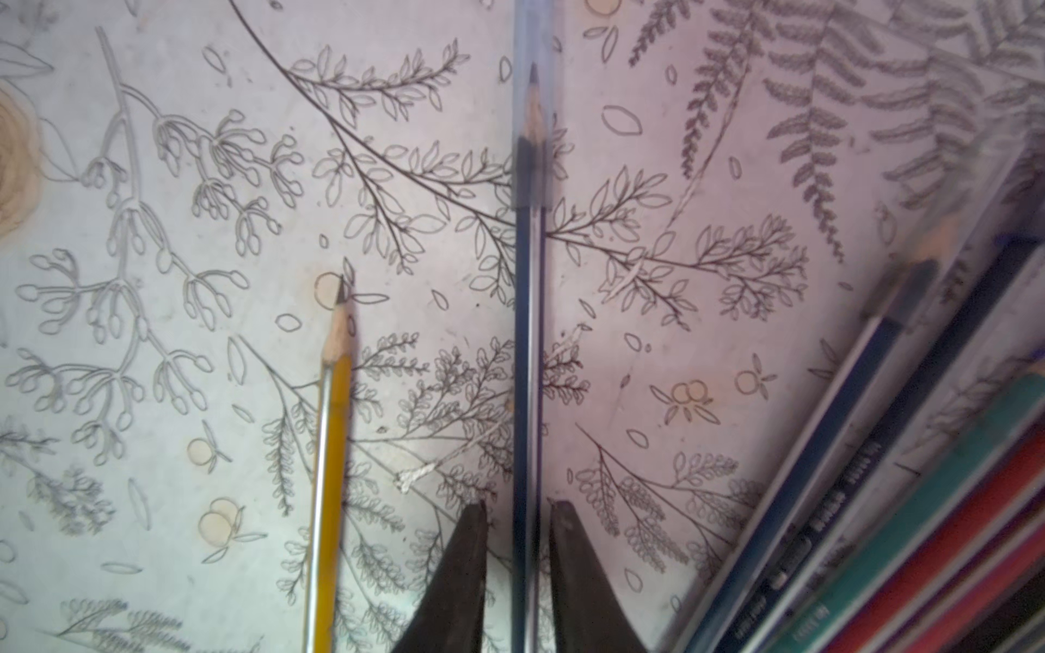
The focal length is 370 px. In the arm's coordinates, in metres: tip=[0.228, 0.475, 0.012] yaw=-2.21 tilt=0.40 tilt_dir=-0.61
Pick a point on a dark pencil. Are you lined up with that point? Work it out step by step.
Dark pencil: at (528, 339)
Where the gripper would land: (518, 529)
Offset right in the image ~ 0.003 m
Offset up in the image ~ 0.047 m
Image right, in the arm's axes = (cos(yaw), sin(yaw)) = (cos(-2.21), sin(-2.21)) = (-0.597, -0.803)
Image up, in the arm's axes = (-sin(yaw), cos(yaw)) = (0.803, -0.597)
Move = offset right * image right + offset up * image up = 0.003 * (-0.597, -0.803) + 0.047 * (0.803, -0.597) = (0.036, -0.030) m
Target = tip + move = (0.228, 0.475) + (0.036, -0.030) = (0.264, 0.445) m
Distance to move = sqrt(0.036**2 + (-0.030)**2) = 0.047 m
Lined up (within 0.02 m)? 0.047 >= 0.02, so no
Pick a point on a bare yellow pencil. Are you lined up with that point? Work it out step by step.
Bare yellow pencil: at (331, 451)
Where the gripper would land: (518, 529)
Offset right in the image ~ -0.048 m
Offset up in the image ~ 0.019 m
Image right, in the arm's axes = (cos(yaw), sin(yaw)) = (cos(-2.21), sin(-2.21)) = (-0.597, -0.803)
Image up, in the arm's axes = (-sin(yaw), cos(yaw)) = (0.803, -0.597)
Move = offset right * image right + offset up * image up = -0.048 * (-0.597, -0.803) + 0.019 * (0.803, -0.597) = (0.044, 0.027) m
Target = tip + move = (0.228, 0.475) + (0.044, 0.027) = (0.272, 0.502) m
Distance to move = sqrt(0.044**2 + 0.027**2) = 0.052 m
Lined up (within 0.02 m)? 0.052 >= 0.02, so no
